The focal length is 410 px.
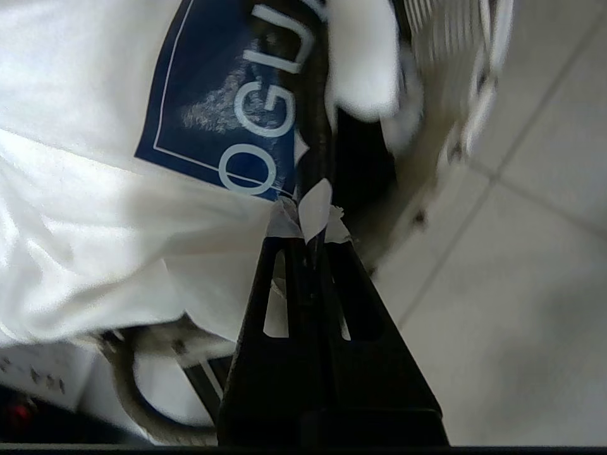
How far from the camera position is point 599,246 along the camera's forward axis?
63.0 cm

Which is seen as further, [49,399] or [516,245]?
[516,245]

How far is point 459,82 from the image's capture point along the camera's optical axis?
0.223 m

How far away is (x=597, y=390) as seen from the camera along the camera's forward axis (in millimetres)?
719

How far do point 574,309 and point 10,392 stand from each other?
0.757 m

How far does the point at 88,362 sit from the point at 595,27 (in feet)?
2.244

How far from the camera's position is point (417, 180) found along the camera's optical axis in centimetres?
23.3

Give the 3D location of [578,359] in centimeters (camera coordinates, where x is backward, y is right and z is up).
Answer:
(-69.6, 44.3, -21.3)

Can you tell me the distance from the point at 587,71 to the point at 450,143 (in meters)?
0.455

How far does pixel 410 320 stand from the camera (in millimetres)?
661

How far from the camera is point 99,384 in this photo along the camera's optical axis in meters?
0.361

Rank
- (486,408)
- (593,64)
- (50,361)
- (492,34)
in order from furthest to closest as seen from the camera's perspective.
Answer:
(486,408), (593,64), (50,361), (492,34)

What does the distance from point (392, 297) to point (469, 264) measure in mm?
123

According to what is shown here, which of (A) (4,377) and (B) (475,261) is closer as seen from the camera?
(A) (4,377)

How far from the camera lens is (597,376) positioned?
2.326 ft

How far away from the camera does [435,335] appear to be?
67.2cm

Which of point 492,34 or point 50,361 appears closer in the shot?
point 492,34

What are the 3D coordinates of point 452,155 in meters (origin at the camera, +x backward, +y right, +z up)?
(-0.224, 0.078, 0.038)

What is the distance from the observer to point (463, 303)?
654 mm

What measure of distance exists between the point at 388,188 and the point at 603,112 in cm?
48.7

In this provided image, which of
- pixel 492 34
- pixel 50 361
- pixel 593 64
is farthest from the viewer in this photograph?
pixel 593 64

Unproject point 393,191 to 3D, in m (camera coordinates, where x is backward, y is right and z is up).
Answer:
(-0.240, 0.051, 0.020)

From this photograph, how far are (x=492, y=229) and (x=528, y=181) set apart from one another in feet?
0.265
